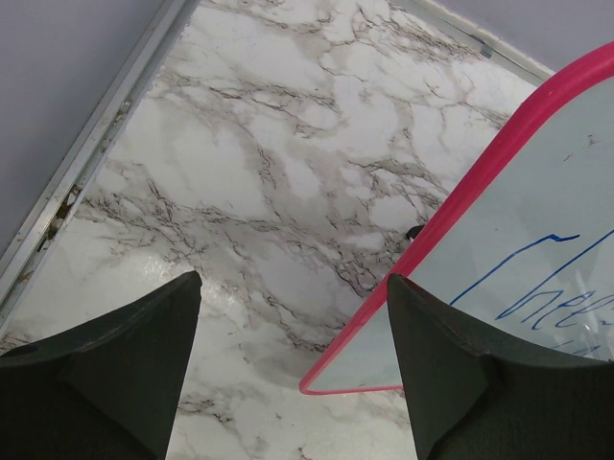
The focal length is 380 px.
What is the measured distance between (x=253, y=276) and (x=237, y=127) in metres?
0.142

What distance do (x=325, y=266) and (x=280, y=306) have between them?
0.056 meters

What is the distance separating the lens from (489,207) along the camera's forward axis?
12.0cm

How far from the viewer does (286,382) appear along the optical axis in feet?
1.055

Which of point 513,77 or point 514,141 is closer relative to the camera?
point 514,141

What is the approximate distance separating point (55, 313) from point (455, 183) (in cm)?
39.5

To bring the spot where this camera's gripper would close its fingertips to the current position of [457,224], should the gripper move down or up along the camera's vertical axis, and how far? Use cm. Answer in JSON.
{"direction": "up", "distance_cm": 2.2}

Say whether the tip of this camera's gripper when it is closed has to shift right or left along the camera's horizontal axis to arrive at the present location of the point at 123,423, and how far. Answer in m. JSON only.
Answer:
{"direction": "left", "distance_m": 0.037}

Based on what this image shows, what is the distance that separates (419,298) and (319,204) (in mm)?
257

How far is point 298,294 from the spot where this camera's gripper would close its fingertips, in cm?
19.4

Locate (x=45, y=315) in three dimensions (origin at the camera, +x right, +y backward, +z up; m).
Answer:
(-0.202, -0.284, -0.062)

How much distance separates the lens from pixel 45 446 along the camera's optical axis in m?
0.066

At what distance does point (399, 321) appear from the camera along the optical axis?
13.0 cm

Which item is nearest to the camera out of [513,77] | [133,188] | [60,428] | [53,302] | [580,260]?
[60,428]

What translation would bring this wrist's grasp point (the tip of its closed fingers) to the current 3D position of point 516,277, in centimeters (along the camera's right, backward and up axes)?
(9.8, -1.7, 0.0)

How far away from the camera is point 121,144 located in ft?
1.066

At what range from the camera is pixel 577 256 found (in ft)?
0.507

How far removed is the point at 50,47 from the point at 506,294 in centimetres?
35.6

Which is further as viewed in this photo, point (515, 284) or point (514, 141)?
point (515, 284)

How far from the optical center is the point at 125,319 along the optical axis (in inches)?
3.75

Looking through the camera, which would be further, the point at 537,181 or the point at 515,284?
the point at 515,284

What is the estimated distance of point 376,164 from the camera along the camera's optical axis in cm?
39.0

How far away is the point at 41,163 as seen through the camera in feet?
1.028

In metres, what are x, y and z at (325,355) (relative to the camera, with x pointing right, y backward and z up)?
(0.010, -0.232, -0.074)

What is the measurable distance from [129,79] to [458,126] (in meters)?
0.351

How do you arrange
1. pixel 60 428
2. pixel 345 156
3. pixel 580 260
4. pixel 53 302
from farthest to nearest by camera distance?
pixel 345 156 → pixel 53 302 → pixel 580 260 → pixel 60 428

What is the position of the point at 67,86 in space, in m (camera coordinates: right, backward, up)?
(-0.204, -0.312, 0.125)
